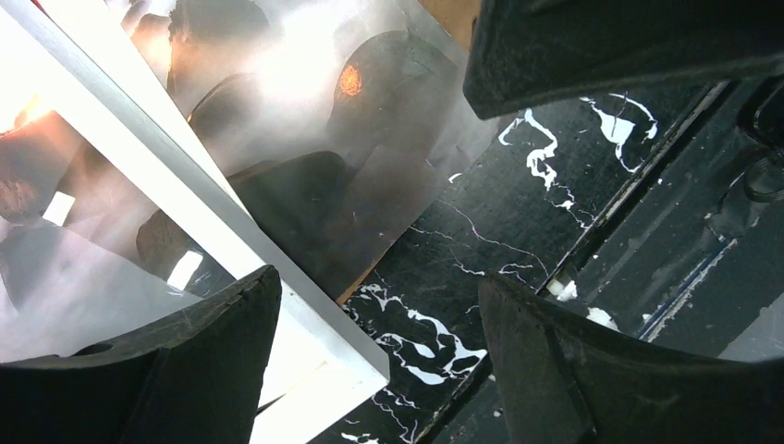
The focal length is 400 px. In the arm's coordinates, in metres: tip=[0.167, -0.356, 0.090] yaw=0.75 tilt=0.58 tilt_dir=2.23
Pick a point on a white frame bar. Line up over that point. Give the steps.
White frame bar: at (116, 110)
Spot straight below the gripper: (372, 222)
Offset right in the picture ~ -0.109 m
Offset up in the picture ~ 0.058 m
Picture right, in the arm's axes = (cos(yaw), sin(yaw)) = (cos(0.75), sin(0.75)) = (0.732, 0.682)
Picture up, in the arm's axes = (-sin(yaw), cos(yaw)) = (-0.682, 0.732)
Move = offset right * picture right + offset up * picture up = -0.109 * (0.732, 0.682) + 0.058 * (-0.682, 0.732) = (-0.119, -0.032) m
New position = tip + move = (0.167, -0.356) + (-0.119, -0.032) = (0.048, -0.388) m
Distance to move = sqrt((-0.119)**2 + (-0.032)**2) = 0.123 m
Lined up already (within 0.02 m)? 0.123 >= 0.02, so no
